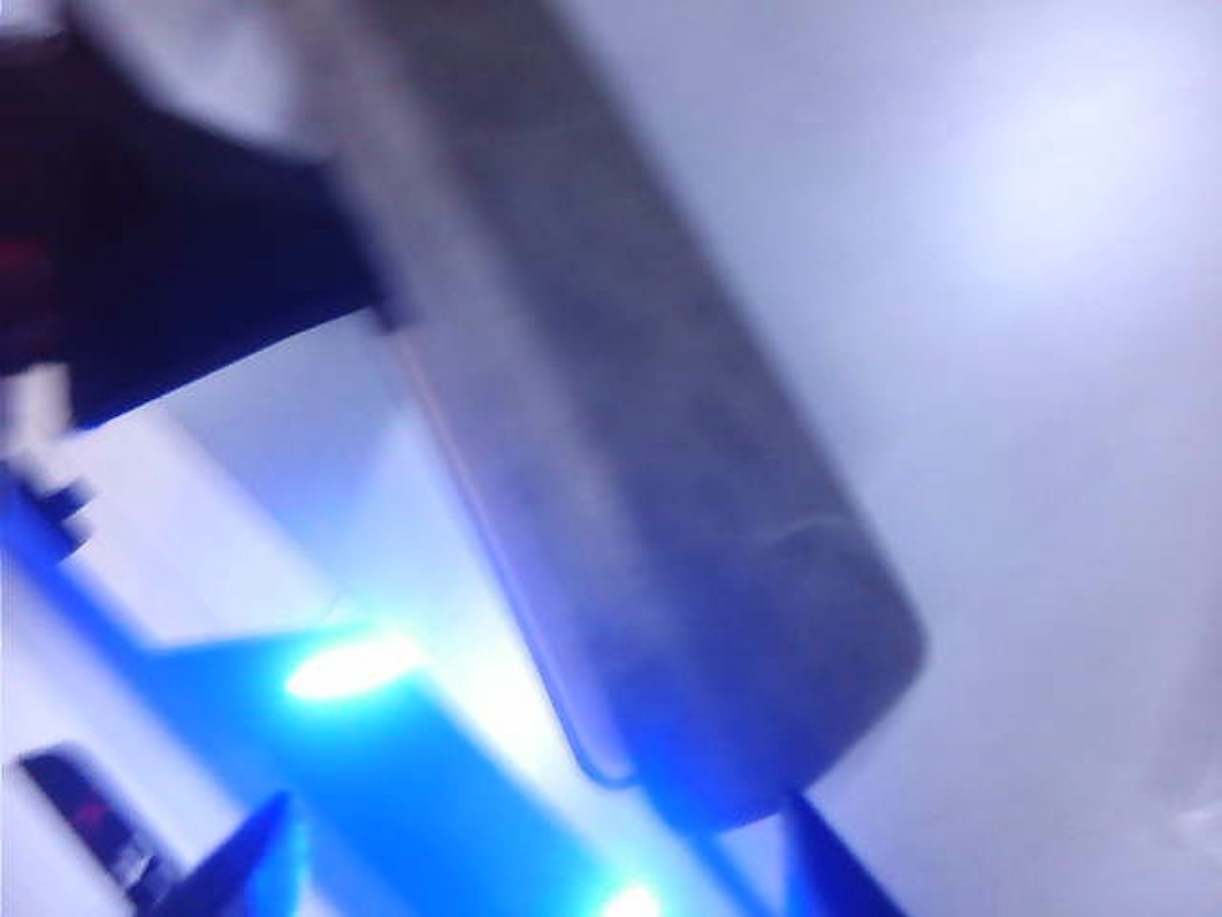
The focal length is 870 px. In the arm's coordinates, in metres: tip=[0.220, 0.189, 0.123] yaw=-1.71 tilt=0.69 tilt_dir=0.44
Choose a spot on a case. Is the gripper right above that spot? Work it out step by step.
Case: at (764, 633)
Where the gripper would land: (741, 659)
Offset right in the image: about 0.004 m
Offset up in the image: about 0.006 m
Image right, in the arm's axes = (cos(yaw), sin(yaw)) = (cos(-1.71), sin(-1.71)) = (-0.139, -0.990)
Image up, in the arm's axes = (-sin(yaw), cos(yaw)) = (0.990, -0.139)
Move = offset right * image right + offset up * image up = 0.004 * (-0.139, -0.990) + 0.006 * (0.990, -0.139) = (0.005, -0.005) m
New position = tip + move = (0.220, 0.189) + (0.005, -0.005) = (0.225, 0.184) m
Length of the move = sqrt(0.005^2 + (-0.005)^2) = 0.007 m
Lined up (within 0.02 m)? 0.007 < 0.02, so yes
